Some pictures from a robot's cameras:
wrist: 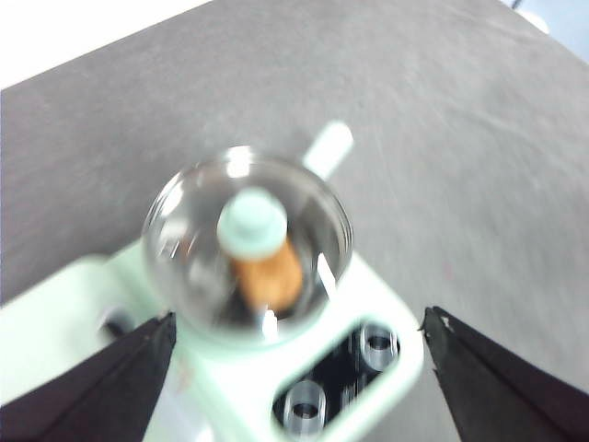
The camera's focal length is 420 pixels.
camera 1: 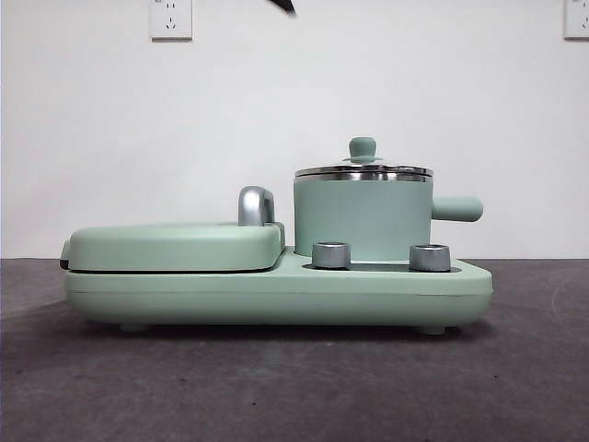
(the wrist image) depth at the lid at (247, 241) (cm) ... 29
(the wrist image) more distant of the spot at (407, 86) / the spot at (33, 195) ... spot at (407, 86)
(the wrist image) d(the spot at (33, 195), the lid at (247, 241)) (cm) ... 32
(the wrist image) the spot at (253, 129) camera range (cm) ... 54
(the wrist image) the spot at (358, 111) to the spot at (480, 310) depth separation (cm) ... 11
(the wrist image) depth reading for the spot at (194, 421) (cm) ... 31
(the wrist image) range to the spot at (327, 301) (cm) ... 30
